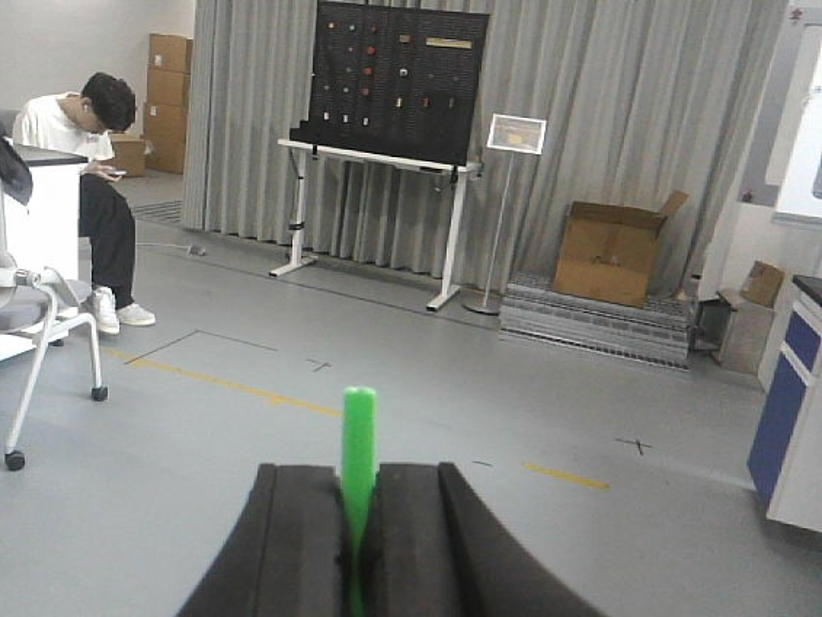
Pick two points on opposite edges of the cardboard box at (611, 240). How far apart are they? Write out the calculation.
Physical size ≈ 49.2 cm
Edge pixels: (566, 230), (658, 251)
Size in the image = sqrt((658 - 566)^2 + (251 - 230)^2) = 94 px
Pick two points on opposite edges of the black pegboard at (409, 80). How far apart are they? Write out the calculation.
Physical size ≈ 96.1 cm
Edge pixels: (313, 66), (476, 91)
Size in the image = sqrt((476 - 313)^2 + (91 - 66)^2) = 165 px
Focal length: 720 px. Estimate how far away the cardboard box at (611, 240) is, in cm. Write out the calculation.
Depth = focal length * physical size / size in the image = 720 * 49.2 / 94 = 376.9 cm
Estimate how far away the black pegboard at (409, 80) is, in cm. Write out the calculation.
Depth = focal length * physical size / size in the image = 720 * 96.1 / 165 = 419.3 cm
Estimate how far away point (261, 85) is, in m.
5.056
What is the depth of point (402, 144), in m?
4.086
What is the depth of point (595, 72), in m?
4.298
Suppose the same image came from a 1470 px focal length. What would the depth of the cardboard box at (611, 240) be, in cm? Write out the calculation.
Depth = focal length * physical size / size in the image = 1470 * 49.2 / 94 = 769.4 cm
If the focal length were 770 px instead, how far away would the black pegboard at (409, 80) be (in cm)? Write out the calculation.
Depth = focal length * physical size / size in the image = 770 * 96.1 / 165 = 448.5 cm
